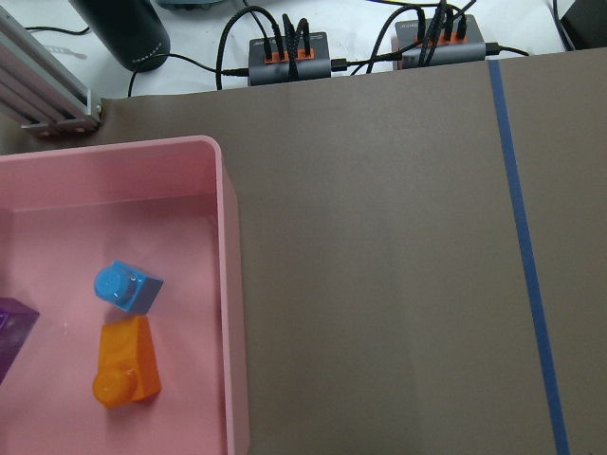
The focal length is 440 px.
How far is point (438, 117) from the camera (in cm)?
40.5
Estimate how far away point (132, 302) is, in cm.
34.2
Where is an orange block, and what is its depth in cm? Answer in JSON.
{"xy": [127, 378], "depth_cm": 31.9}
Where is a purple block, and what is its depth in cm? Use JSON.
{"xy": [17, 318], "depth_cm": 35.9}
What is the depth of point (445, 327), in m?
0.365
